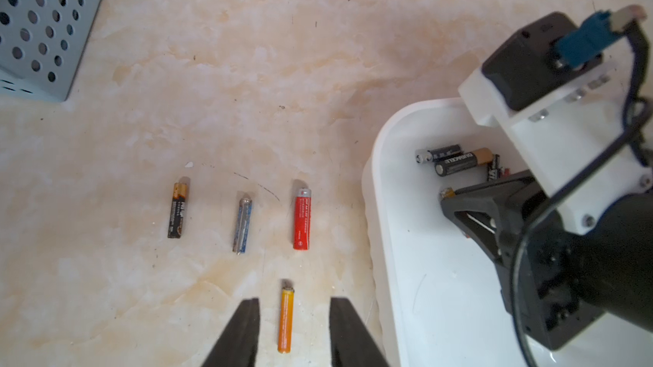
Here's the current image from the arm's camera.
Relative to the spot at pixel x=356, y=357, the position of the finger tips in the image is higher.
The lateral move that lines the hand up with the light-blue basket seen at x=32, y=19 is 0.197 metres to the left.
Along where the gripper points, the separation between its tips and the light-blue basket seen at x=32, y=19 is 0.160 metres.
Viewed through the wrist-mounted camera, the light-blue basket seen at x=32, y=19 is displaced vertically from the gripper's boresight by 0.093 metres up.
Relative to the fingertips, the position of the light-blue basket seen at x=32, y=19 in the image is higher.
